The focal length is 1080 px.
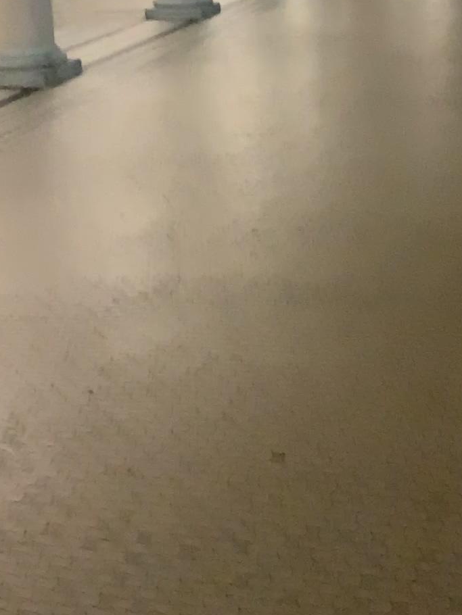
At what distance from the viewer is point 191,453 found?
305 centimetres

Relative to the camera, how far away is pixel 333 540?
2624mm

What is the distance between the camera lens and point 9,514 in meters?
2.82

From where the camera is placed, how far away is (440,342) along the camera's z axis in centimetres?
361

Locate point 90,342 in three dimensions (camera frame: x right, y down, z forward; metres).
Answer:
(-0.48, 0.12, 3.79)

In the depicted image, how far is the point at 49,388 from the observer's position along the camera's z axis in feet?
11.4

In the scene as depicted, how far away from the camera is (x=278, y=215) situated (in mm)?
4950

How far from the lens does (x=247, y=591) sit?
2472 mm

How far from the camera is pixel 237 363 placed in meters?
3.58

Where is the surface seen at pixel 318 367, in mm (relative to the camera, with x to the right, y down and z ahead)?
(283, 192, 3506)

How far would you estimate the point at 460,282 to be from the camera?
4084 mm
